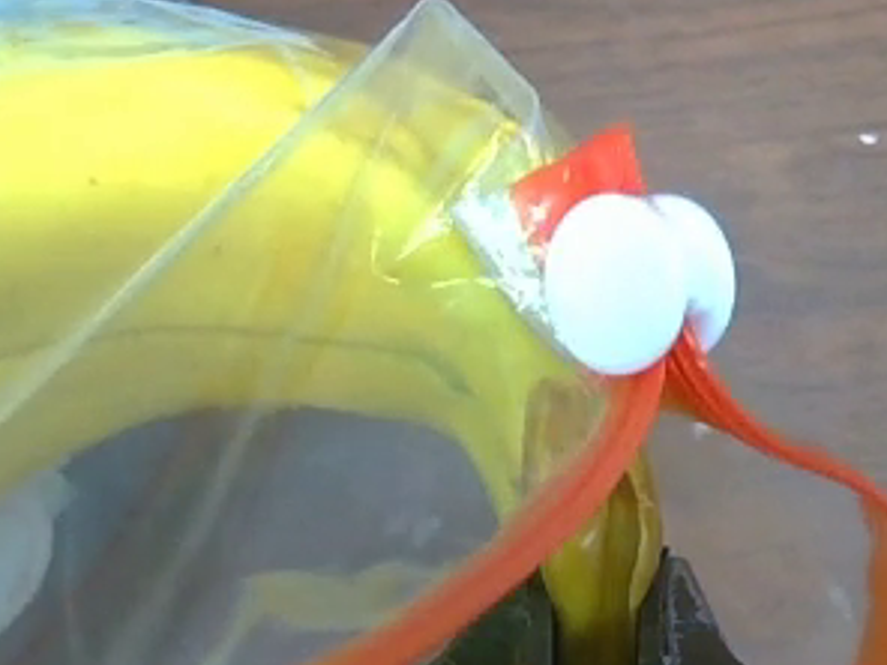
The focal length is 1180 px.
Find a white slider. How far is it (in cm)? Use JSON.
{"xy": [636, 271], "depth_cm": 10.0}
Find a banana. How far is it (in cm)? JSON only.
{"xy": [70, 229], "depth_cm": 14.9}
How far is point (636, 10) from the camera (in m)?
0.274
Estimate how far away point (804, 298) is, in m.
0.284
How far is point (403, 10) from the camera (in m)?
0.269
